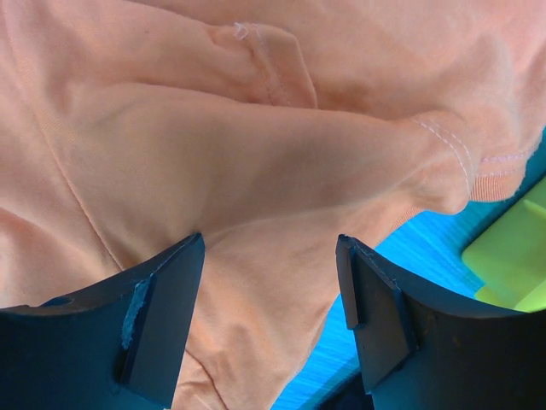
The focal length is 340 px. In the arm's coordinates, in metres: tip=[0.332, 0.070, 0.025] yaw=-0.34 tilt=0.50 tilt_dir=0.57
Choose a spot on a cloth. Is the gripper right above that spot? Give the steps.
Cloth: at (268, 127)
Spot straight below the gripper: (264, 239)
Gap right in the image: about 0.002 m
Gap up in the image: about 0.051 m
Image right, in the arm's axes = (cos(yaw), sin(yaw)) = (cos(-0.34), sin(-0.34)) = (0.943, -0.333)
Image up, in the arm's axes = (-sin(yaw), cos(yaw)) = (0.333, 0.943)
Move = gap right * image right + gap up * image up = 0.002 * (0.943, -0.333) + 0.051 * (0.333, 0.943) = (0.019, 0.047) m
Goal = tip + move = (0.332, 0.070) + (0.019, 0.047) = (0.351, 0.117) m
Distance to move = sqrt(0.019^2 + 0.047^2) = 0.051 m
Lined up (within 0.02 m)? 0.051 >= 0.02, so no
